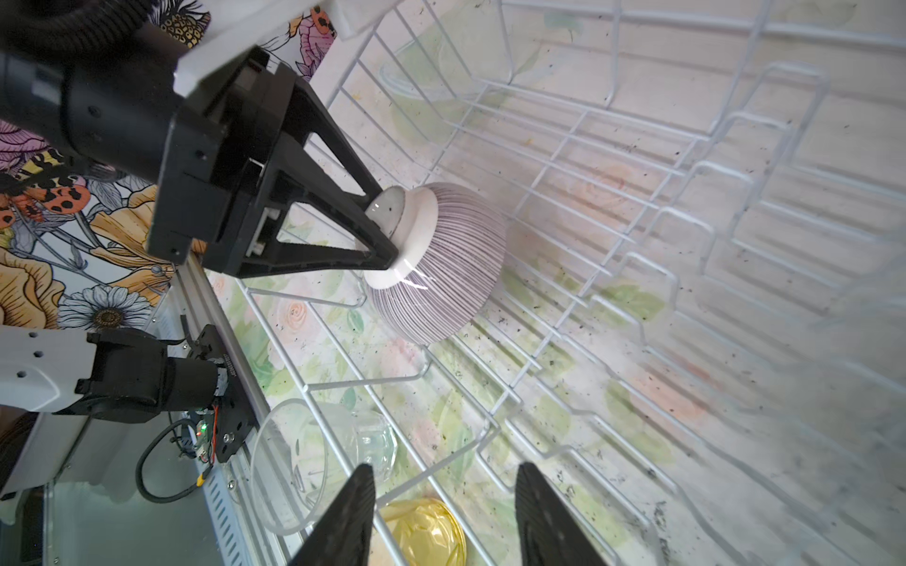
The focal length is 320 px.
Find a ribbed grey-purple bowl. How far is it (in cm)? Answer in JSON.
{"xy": [429, 305], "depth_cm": 19.3}
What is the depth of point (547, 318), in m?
0.252
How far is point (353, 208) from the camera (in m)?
0.155
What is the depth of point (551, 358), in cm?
24.2
